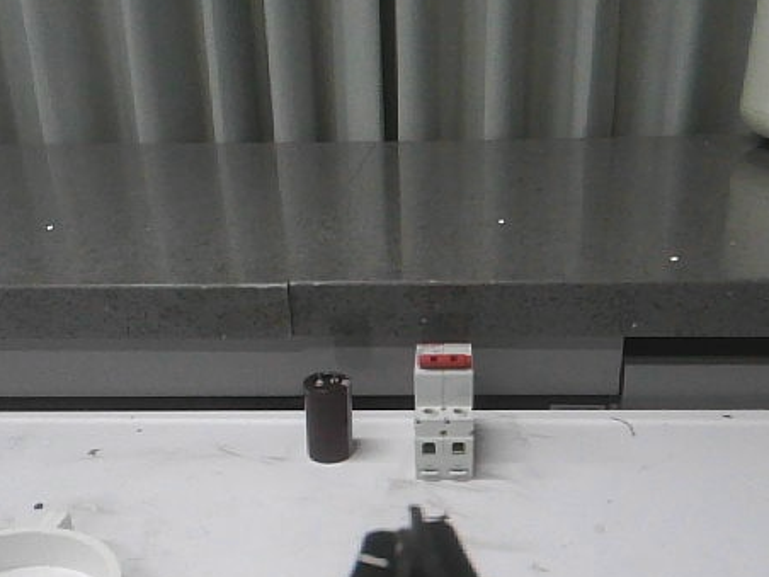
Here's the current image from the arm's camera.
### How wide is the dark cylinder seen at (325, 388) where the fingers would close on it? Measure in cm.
2.7 cm

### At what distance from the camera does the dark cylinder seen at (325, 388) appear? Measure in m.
0.512 m

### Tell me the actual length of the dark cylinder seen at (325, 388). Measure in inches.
2.2 in

